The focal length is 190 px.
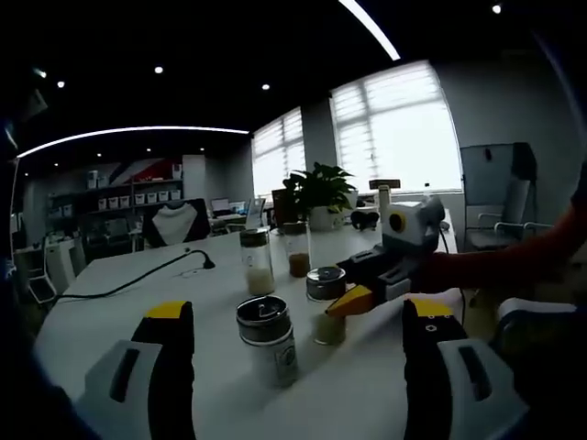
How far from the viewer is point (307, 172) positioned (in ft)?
3.351

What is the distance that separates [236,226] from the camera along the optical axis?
2577 millimetres

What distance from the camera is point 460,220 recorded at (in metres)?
1.642

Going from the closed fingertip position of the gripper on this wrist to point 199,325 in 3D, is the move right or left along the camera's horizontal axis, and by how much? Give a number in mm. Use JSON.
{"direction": "left", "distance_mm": 150}

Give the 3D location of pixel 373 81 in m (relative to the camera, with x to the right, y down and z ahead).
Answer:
(1.050, -1.970, 2.086)

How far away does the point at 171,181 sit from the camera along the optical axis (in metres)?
3.957

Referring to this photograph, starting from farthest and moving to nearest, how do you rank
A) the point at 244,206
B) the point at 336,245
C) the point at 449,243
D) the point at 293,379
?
1. the point at 244,206
2. the point at 336,245
3. the point at 449,243
4. the point at 293,379

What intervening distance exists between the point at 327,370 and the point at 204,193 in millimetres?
5339

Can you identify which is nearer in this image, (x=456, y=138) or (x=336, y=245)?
(x=336, y=245)

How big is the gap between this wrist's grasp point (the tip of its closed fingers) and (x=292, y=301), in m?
0.210

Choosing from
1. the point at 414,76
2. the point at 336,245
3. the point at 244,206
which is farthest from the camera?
the point at 244,206

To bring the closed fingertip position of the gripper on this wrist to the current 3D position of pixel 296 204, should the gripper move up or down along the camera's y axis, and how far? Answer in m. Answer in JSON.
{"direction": "up", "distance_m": 0.130}

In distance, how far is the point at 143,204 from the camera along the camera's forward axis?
340.4 centimetres

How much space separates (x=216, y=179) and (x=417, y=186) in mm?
4893

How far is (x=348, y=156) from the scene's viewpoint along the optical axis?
2612 mm

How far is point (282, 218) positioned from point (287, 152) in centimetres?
260.5

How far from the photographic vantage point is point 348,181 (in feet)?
8.769

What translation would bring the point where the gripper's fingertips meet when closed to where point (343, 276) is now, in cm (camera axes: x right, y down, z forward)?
(4.8, 1.0, 6.9)

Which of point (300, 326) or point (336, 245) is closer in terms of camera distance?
point (300, 326)

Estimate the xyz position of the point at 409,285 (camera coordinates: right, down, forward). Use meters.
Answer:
(0.121, 0.073, 0.180)

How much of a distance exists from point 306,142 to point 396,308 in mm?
3190

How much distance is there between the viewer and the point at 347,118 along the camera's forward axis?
252.7 cm

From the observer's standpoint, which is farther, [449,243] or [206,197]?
[206,197]

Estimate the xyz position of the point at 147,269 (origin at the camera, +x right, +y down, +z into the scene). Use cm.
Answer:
(-52.1, 17.0, 48.8)

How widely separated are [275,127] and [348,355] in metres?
4.091

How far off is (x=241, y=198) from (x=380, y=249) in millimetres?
4881

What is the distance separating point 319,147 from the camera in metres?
2.908
